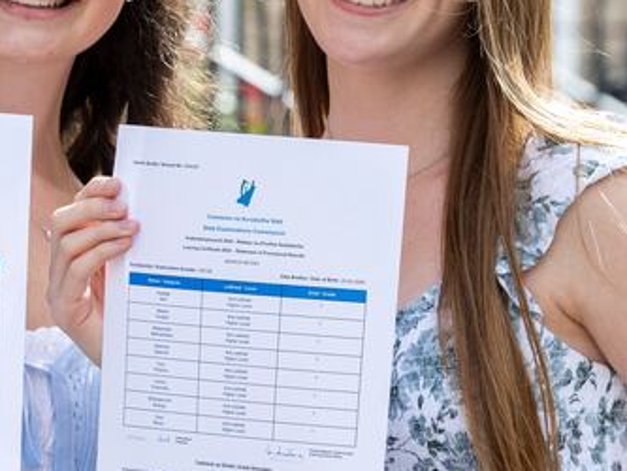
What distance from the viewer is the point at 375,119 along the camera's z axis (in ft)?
8.33

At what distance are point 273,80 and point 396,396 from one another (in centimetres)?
401

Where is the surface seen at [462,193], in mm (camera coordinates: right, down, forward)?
(161, -46, 2405)

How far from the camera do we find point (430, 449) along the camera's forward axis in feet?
7.76

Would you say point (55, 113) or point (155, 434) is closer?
point (155, 434)

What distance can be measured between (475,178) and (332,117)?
251 millimetres

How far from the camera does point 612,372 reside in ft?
7.76

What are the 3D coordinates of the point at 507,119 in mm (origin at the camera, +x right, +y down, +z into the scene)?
(210, -126, 2406)

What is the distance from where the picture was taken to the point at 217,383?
2.36 m

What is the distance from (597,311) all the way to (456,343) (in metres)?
0.15

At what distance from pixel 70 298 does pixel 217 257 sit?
0.17 metres

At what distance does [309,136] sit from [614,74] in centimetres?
793

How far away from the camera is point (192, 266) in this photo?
2.37 meters

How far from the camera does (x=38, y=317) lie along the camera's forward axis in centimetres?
263

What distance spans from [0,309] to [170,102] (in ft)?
2.14

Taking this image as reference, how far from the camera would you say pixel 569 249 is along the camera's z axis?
2.35 metres

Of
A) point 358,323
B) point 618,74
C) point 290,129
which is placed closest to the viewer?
point 358,323

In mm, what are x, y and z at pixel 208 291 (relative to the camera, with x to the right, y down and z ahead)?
(-114, 60, 2369)

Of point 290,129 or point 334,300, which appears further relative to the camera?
point 290,129

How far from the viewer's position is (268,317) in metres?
2.36

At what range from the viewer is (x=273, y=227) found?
2.37 m

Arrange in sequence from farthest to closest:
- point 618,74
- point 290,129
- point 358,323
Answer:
point 618,74
point 290,129
point 358,323

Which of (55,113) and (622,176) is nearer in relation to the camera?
(622,176)
